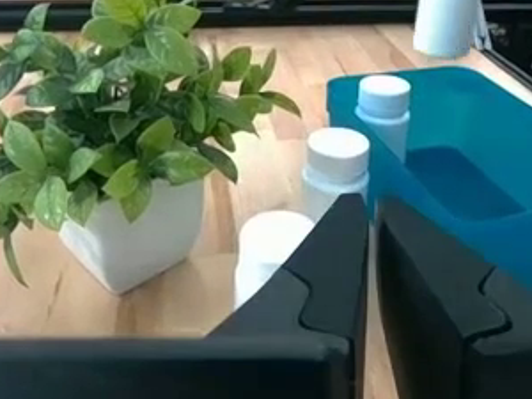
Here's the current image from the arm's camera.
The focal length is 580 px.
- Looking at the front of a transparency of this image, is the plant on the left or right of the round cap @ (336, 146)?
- Left.
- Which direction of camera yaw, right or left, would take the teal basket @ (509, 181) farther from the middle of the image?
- Left.
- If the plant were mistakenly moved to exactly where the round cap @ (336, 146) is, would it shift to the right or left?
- Right.
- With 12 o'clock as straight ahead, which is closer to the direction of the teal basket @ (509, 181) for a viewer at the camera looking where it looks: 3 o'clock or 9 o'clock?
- 3 o'clock.
